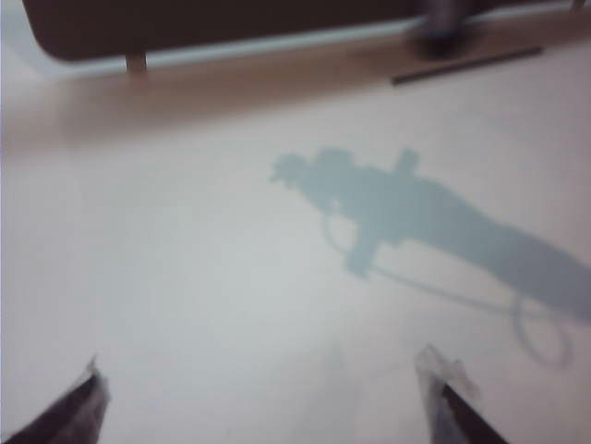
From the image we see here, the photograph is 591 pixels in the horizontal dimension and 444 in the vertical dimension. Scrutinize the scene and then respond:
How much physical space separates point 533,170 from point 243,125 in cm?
35.3

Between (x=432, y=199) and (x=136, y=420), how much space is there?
0.34 metres

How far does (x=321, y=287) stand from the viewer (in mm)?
352

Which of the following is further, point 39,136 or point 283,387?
point 39,136

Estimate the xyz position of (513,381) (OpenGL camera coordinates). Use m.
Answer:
(0.160, -0.120, -0.319)

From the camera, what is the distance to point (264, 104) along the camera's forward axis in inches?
20.50

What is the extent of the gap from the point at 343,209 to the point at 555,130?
0.37 m

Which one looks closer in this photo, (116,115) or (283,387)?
(283,387)

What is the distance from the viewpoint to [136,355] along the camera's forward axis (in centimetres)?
29.2

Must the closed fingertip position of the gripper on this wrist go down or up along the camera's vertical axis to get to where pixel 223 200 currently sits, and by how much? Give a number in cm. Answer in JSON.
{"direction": "up", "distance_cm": 6.0}

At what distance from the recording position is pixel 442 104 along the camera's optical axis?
58.5 cm

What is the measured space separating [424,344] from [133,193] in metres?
0.29

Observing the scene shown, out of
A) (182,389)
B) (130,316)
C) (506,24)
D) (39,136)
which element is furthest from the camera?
(506,24)

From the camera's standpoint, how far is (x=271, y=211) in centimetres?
40.2

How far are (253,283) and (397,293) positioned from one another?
0.403 ft

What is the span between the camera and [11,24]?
55.8 cm

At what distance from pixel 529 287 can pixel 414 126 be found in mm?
247

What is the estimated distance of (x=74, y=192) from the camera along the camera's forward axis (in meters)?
0.38

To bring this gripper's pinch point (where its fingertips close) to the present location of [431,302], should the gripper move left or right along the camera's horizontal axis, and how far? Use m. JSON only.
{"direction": "right", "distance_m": 0.118}

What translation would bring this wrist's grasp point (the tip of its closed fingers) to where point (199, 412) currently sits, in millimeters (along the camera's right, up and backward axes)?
(-58, -84, -178)

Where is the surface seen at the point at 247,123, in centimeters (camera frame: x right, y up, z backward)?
(-6.6, 11.6, -49.0)

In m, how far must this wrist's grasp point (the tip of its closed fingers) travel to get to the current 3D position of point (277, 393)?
0.21

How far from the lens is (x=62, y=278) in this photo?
0.32 meters

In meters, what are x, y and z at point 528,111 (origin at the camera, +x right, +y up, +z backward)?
(0.324, 0.160, -0.606)

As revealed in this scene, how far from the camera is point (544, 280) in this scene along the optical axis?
15.46 inches

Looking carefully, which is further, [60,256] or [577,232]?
[577,232]

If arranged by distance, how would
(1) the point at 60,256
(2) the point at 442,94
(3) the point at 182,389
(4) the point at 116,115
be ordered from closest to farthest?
(3) the point at 182,389
(1) the point at 60,256
(4) the point at 116,115
(2) the point at 442,94
